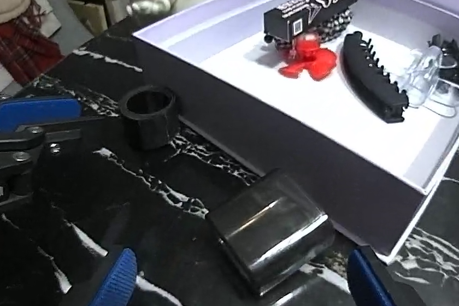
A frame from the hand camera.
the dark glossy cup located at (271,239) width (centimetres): 5
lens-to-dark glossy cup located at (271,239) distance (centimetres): 14
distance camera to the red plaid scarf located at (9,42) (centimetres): 67
